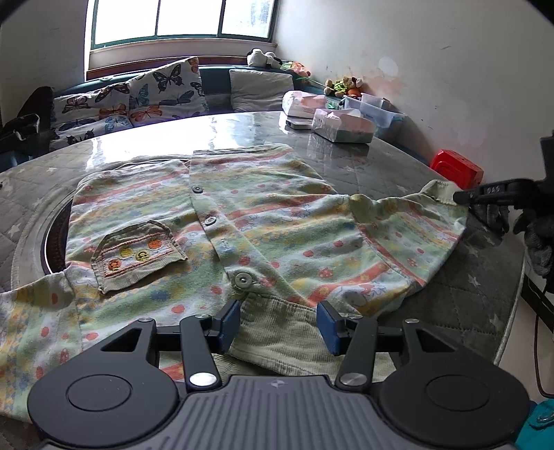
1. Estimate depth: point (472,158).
about 131.0 cm
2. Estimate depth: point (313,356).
about 15.7 cm
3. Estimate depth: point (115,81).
about 128.3 cm
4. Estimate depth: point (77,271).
about 16.9 cm
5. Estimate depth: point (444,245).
about 27.8 cm
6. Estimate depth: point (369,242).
about 25.9 cm
